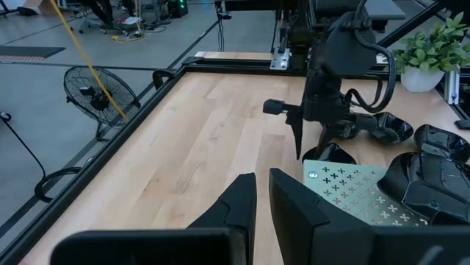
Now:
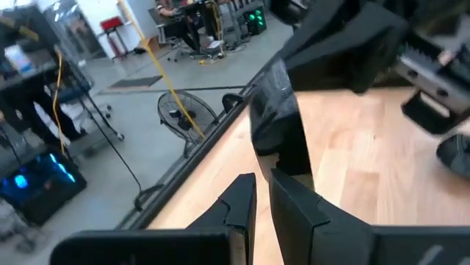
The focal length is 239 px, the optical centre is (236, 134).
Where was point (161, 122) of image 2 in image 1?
[68, 100]
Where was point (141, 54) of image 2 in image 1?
[29, 17]
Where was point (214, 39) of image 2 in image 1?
[130, 14]
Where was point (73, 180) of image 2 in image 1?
out of view
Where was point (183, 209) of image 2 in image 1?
[123, 170]
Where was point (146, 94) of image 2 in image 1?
[44, 67]
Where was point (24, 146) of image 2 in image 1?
out of view
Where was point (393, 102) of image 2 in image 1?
[296, 87]
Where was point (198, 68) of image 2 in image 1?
[111, 44]
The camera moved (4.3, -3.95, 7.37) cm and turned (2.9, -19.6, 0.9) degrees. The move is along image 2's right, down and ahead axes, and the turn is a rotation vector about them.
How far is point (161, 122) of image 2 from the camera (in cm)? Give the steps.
In image 1: (68, 100)
Lens distortion: small
Without the rotation = (68, 100) rotated by (-2.9, 19.6, -0.9) degrees = (170, 118)
Disparity in x = 170 - 161 = 9 px, too small to triangulate
Depth by eye ≈ 216.9 cm
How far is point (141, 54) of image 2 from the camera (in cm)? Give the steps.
In image 1: (29, 17)
Lens distortion: small
Without the rotation = (29, 17) rotated by (-2.9, 19.6, -0.9) degrees = (144, 54)
Disparity in x = 144 - 141 = 3 px, too small to triangulate
Depth by eye ≈ 661.1 cm
